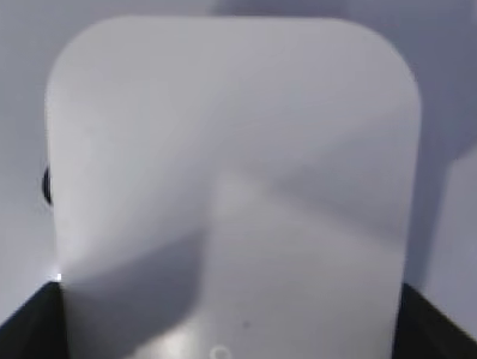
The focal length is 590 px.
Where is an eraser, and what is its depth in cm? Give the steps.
Location: (234, 167)
Edge pixels: (58, 260), (403, 260)
Size in pixels = 403 - 58 = 345 px
Real size: about 6.0 cm
Distance from the camera = focal length * real size / size in pixels = 590 * 6.0 / 345 = 10.3 cm
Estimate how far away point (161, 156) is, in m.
0.10
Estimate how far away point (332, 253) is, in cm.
10.0
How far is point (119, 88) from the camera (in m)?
0.09
